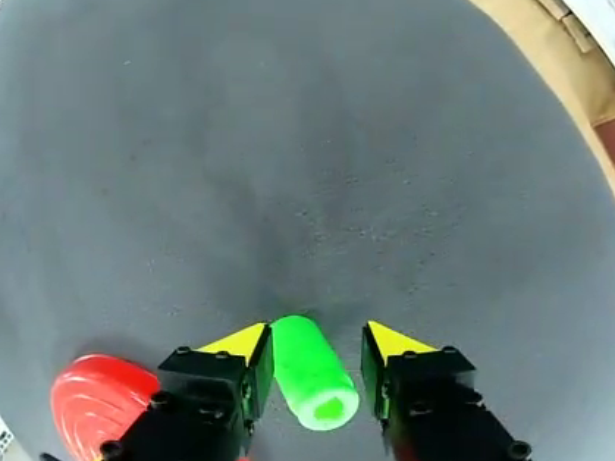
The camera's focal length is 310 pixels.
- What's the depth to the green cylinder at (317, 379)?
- Around 9.4cm.
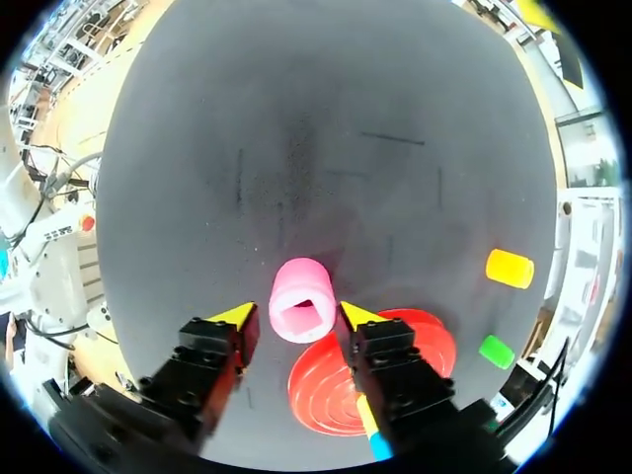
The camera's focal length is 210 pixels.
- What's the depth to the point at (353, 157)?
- Around 13.8cm.
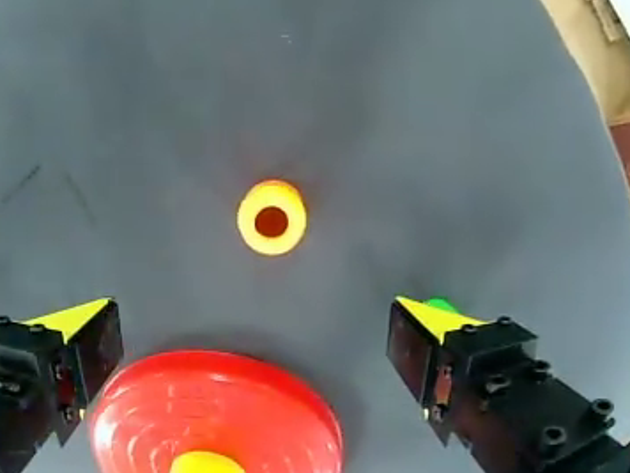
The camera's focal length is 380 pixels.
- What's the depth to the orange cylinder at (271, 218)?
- Around 15.1cm.
